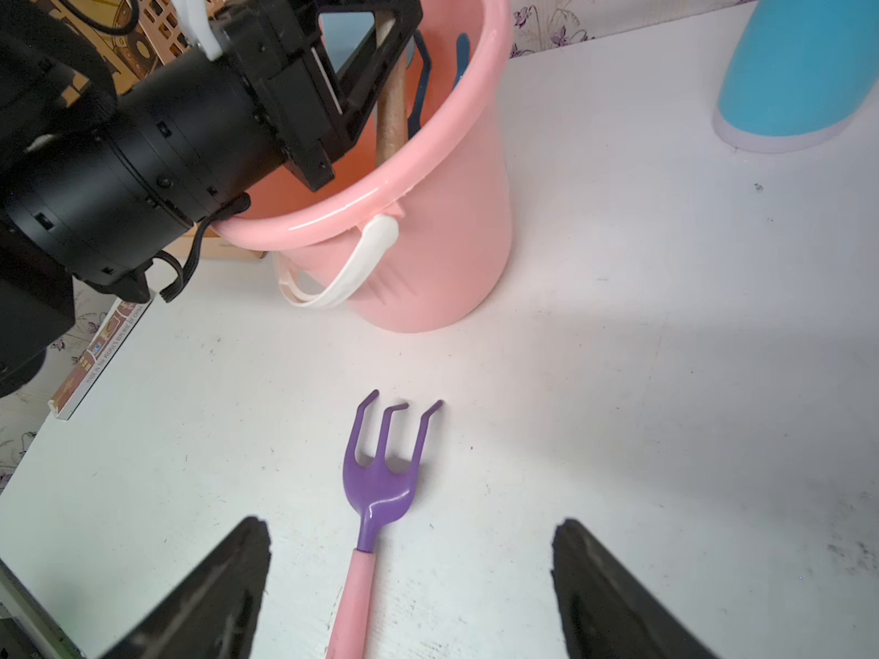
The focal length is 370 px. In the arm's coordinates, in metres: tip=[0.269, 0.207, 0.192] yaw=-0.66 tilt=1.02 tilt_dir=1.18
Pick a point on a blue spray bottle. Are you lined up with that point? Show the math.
Blue spray bottle: pixel (813, 51)
Spot straight below the gripper: (516, 543)
Error right in the image ≈ 0.234 m
Error up in the image ≈ 0.266 m
Image right, in the arm's axes = (cos(yaw), sin(yaw)) = (cos(-0.66), sin(-0.66)) = (0.790, -0.613)
Image up, in the arm's axes = (-sin(yaw), cos(yaw)) = (0.613, 0.790)
Move = error right × image right + error up × image up = 0.234 × (0.790, -0.613) + 0.266 × (0.613, 0.790) = (0.348, 0.067) m
Goal = tip + move = (0.269, 0.207) + (0.348, 0.067) = (0.617, 0.274) m
Length of the move = √(0.348² + 0.067²) = 0.354 m
Lined up (within 0.02 m)? 0.354 ≥ 0.02, so no
